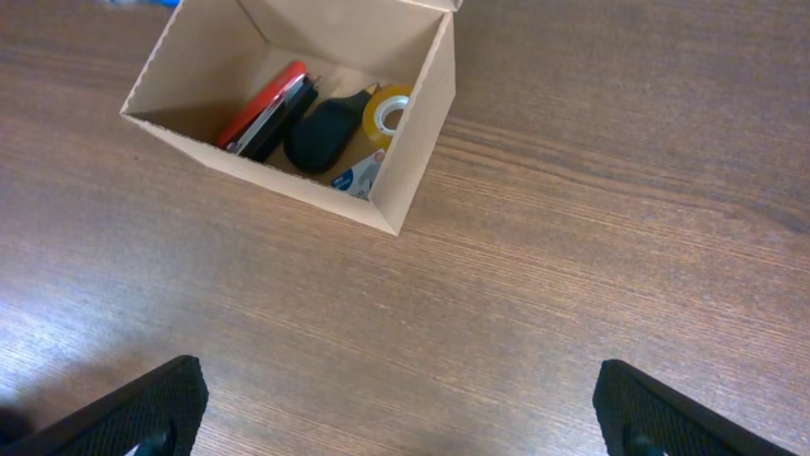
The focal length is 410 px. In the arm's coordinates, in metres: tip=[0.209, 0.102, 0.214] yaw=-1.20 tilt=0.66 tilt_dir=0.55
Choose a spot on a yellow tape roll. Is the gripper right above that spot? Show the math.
Yellow tape roll: pixel (392, 96)
Going straight down, the gripper lands at: (443, 337)
Error right in the image ~ -0.038 m
Error up in the image ~ 0.194 m
Image right, in the arm's axes = (cos(yaw), sin(yaw)) = (cos(-1.20), sin(-1.20)) = (0.362, -0.932)
Image up, in the arm's axes = (-sin(yaw), cos(yaw)) = (0.932, 0.362)
Move = error right * image right + error up * image up = -0.038 * (0.362, -0.932) + 0.194 * (0.932, 0.362) = (0.167, 0.106) m
Target = tip + move = (0.209, 0.102) + (0.167, 0.106) = (0.376, 0.208) m
Length of the move = sqrt(0.167**2 + 0.106**2) = 0.198 m
Lined up (within 0.02 m)? 0.198 >= 0.02, so no
